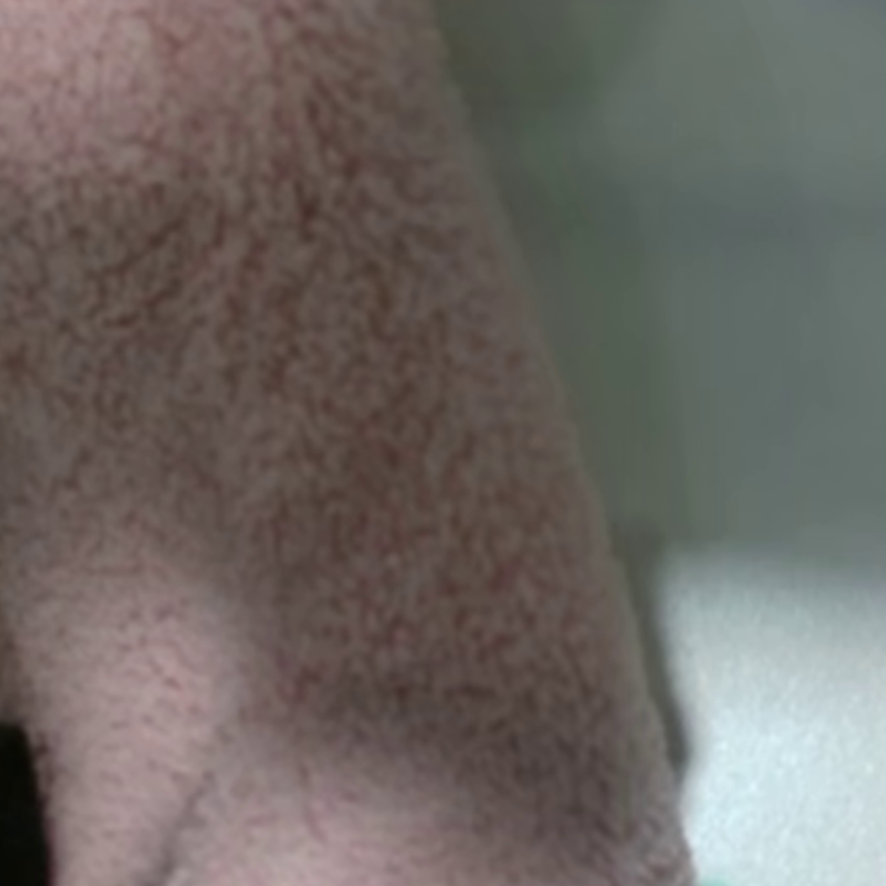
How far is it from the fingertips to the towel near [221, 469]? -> approx. 4.4 centimeters
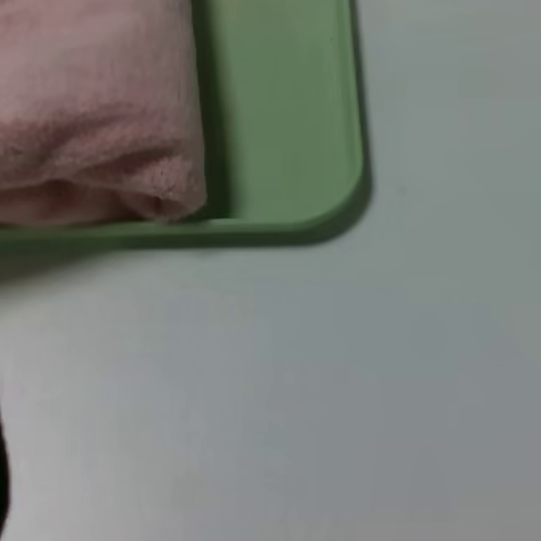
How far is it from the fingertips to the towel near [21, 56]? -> approx. 29.4 centimeters
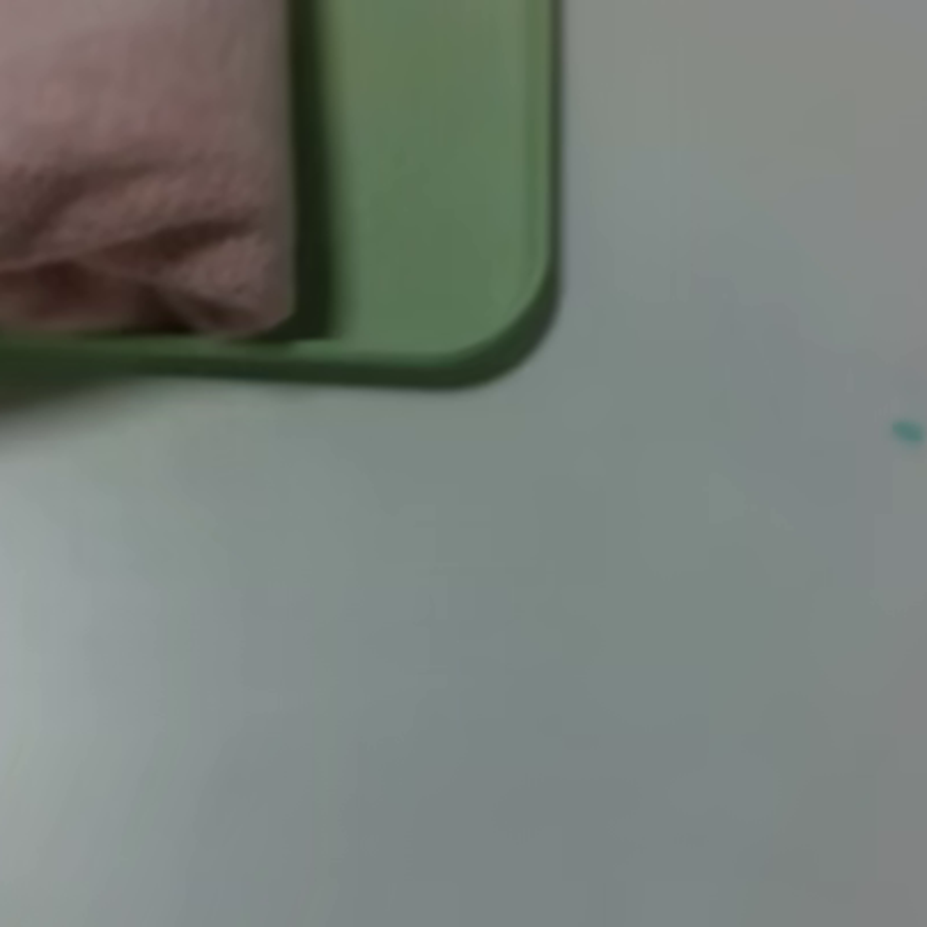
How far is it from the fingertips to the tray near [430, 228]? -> approx. 28.6 centimeters
